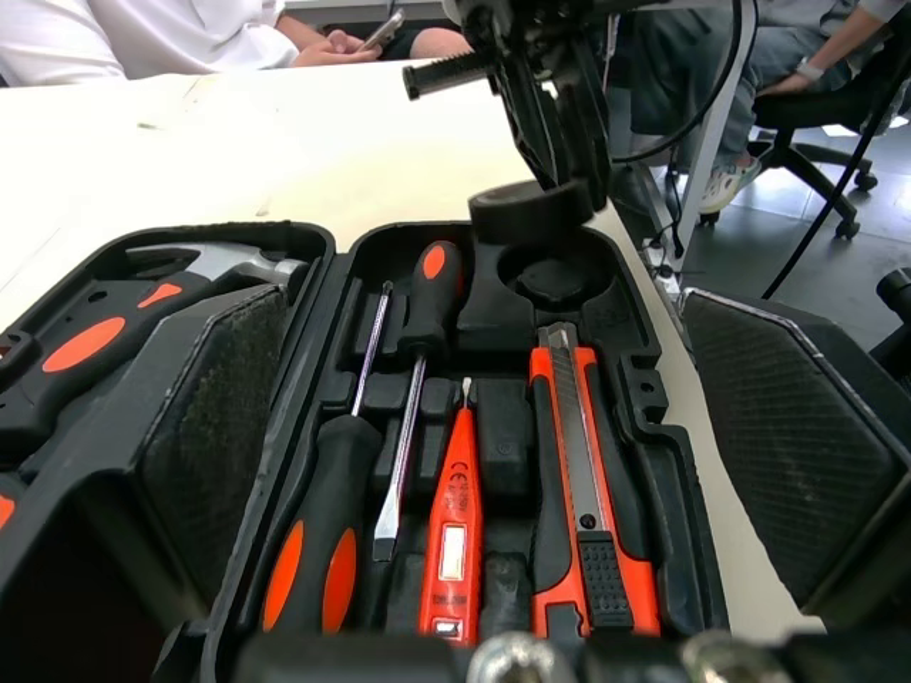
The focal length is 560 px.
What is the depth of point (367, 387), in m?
0.23
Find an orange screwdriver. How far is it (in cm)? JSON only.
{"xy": [450, 596], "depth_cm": 16.1}
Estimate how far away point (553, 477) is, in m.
0.19
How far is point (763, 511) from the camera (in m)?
0.07
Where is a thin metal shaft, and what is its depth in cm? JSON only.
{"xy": [387, 527], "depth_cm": 17.4}
